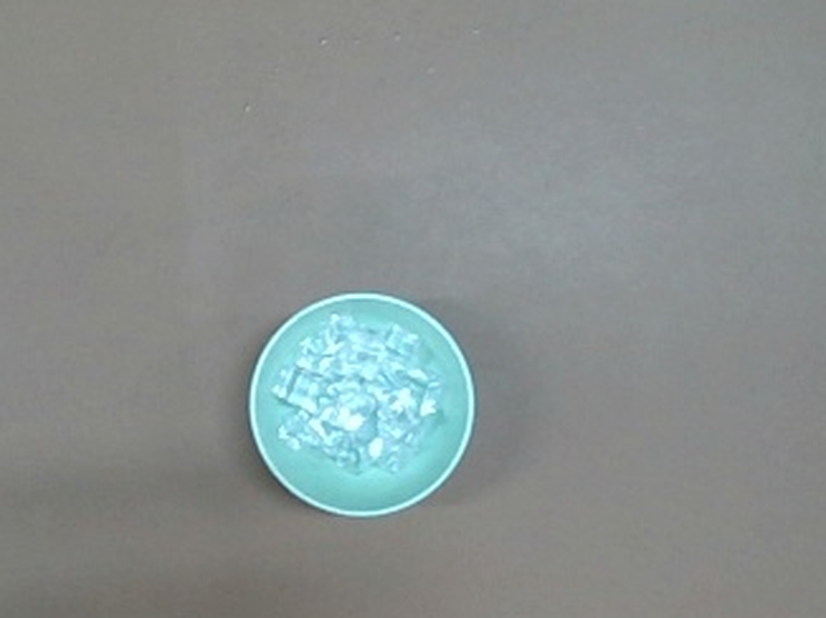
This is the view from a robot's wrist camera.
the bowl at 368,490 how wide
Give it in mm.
141 millimeters.
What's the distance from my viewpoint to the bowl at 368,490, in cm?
62.9 centimeters.
